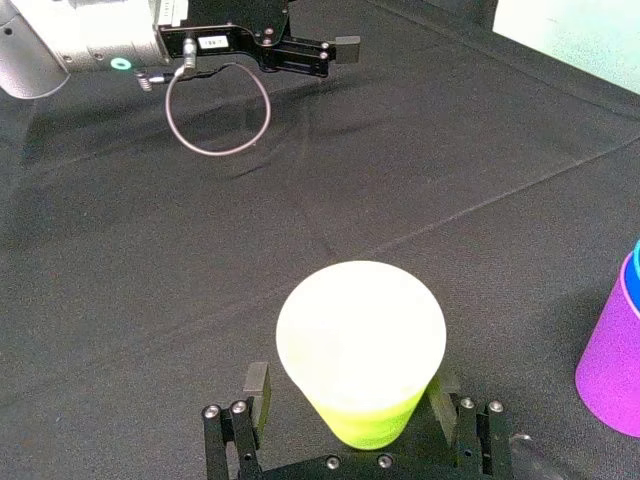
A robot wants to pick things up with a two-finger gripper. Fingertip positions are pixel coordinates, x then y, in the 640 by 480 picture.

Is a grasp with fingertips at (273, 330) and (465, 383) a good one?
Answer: Yes

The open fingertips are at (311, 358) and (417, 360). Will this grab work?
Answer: No

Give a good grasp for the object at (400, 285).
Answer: [[267, 366], [463, 351]]

